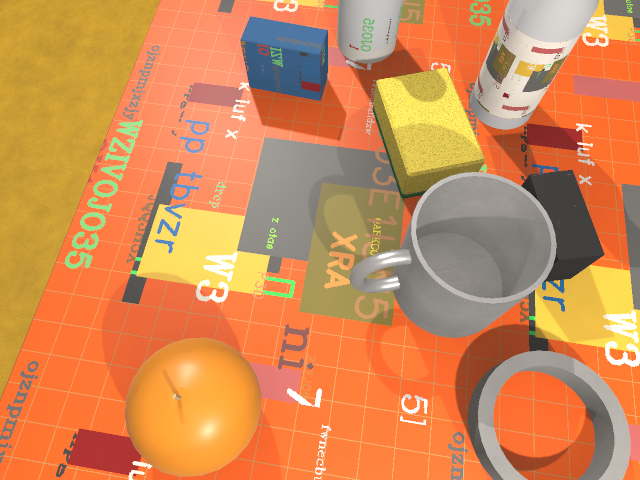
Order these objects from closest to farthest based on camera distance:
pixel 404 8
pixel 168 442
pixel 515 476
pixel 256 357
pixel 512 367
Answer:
pixel 168 442
pixel 515 476
pixel 512 367
pixel 256 357
pixel 404 8

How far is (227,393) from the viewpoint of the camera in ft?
0.916

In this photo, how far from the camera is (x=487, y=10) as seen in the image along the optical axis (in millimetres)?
491

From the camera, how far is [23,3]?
1.623 metres

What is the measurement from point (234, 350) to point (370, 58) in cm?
30.1

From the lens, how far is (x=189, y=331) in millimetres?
363

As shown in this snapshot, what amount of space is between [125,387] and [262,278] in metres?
0.124

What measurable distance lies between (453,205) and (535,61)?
12.5cm

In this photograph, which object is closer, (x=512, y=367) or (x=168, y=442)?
(x=168, y=442)

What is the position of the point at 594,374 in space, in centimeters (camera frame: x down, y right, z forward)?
(9.0, 18.3, 32.6)

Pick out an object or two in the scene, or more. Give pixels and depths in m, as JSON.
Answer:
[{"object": "sponge", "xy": [424, 130], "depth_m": 0.387}, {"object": "mug", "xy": [467, 252], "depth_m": 0.383}]

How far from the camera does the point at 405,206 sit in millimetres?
404

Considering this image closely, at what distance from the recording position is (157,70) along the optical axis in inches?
18.24

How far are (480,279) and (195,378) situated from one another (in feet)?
0.727

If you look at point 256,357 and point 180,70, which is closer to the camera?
point 256,357

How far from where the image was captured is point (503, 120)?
42.3 cm

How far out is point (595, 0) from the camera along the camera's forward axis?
0.325 m

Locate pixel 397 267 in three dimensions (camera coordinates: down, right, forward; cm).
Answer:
(2.0, 5.5, 34.9)
